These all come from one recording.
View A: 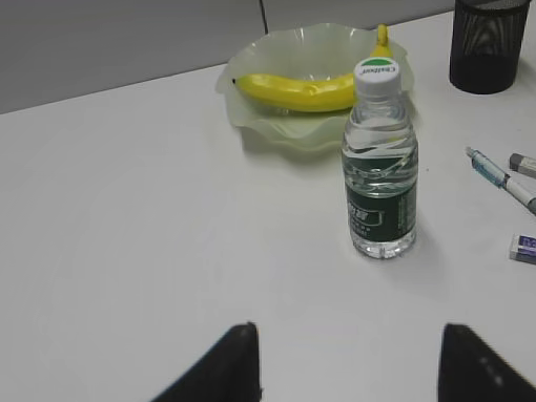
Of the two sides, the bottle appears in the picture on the right.
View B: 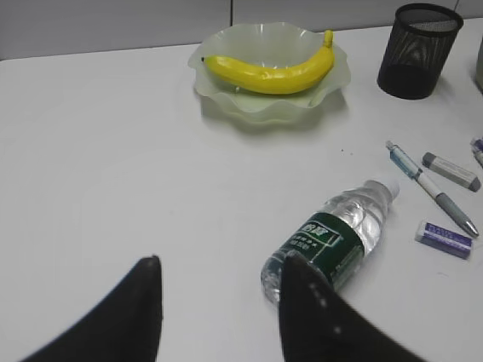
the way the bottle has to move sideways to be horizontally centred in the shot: left.
